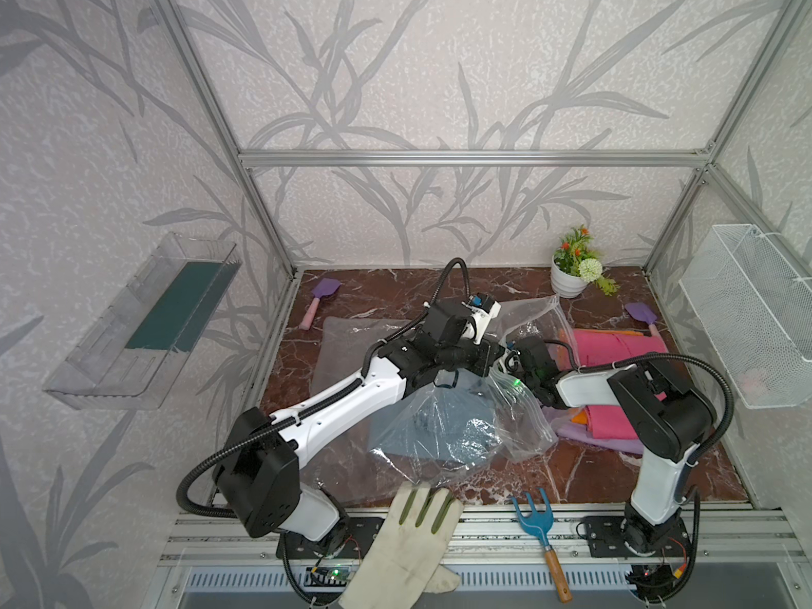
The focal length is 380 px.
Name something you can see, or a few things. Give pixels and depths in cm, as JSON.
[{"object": "white pot artificial plant", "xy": [576, 263], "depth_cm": 103.0}]
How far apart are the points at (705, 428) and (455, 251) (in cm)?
85.7
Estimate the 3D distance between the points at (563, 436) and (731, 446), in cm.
42.7
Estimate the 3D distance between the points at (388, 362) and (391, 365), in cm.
0.8
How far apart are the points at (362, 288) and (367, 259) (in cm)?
11.4
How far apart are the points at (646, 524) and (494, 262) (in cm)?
83.2
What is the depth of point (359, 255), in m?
1.239
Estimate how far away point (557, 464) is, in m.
0.840
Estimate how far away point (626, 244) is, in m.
1.215
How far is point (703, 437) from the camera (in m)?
0.531
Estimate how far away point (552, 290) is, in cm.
117.2
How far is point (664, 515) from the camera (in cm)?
62.2
